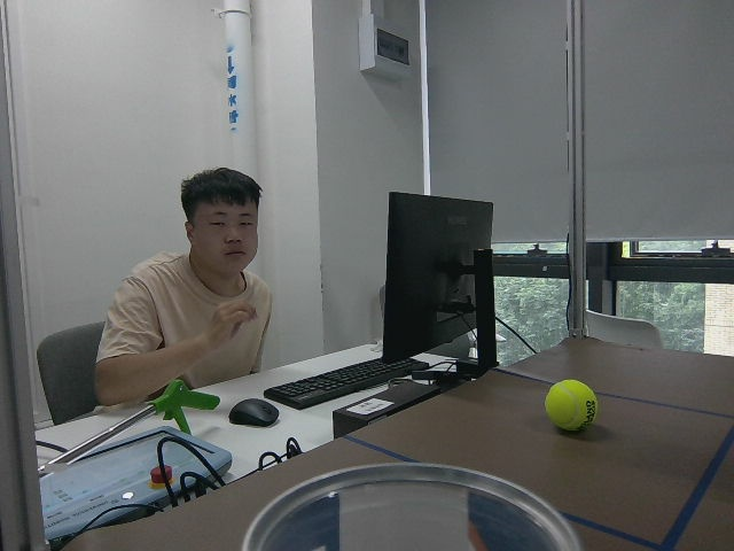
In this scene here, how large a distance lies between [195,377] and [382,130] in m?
1.669

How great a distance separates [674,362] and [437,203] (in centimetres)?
56.3

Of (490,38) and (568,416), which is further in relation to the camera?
(490,38)

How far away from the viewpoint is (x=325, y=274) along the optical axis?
2378 mm

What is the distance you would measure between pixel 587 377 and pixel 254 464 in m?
0.609

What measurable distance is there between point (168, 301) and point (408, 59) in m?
1.936

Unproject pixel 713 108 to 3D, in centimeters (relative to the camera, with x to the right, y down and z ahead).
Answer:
(133.5, -65.2, 203.9)

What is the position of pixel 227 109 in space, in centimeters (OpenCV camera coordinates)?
(-69.3, -83.6, 264.9)

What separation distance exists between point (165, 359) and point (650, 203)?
78.04 inches

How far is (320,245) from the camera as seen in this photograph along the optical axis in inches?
92.40

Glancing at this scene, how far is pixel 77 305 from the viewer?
2242 mm

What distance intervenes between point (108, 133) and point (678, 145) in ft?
7.776

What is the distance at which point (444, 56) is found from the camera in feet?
8.987

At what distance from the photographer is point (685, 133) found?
210.6 cm

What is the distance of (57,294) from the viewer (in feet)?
7.174

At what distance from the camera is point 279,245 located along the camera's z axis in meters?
2.486

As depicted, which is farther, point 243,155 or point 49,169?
point 243,155

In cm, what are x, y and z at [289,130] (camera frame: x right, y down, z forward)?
(-34.8, -66.3, 239.5)

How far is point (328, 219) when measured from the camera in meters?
2.377

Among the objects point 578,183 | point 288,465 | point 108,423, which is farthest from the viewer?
point 578,183

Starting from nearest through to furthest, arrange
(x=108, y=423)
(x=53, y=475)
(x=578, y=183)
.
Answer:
(x=53, y=475) < (x=108, y=423) < (x=578, y=183)

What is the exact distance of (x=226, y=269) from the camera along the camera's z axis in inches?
51.34

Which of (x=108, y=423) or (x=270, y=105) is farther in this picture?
(x=270, y=105)
